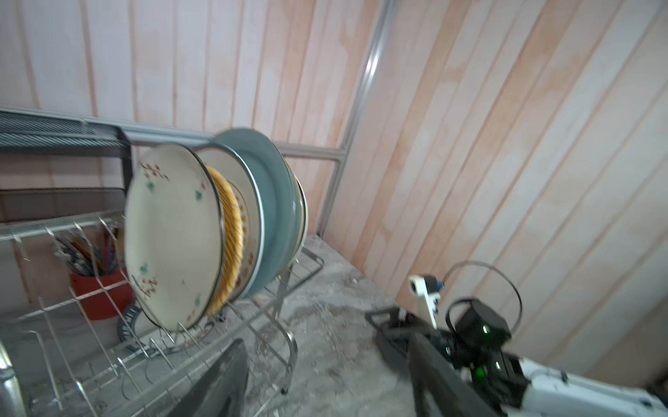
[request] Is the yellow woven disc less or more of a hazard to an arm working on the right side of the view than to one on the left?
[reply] Less.
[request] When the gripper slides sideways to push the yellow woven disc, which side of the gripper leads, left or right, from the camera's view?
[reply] Left.
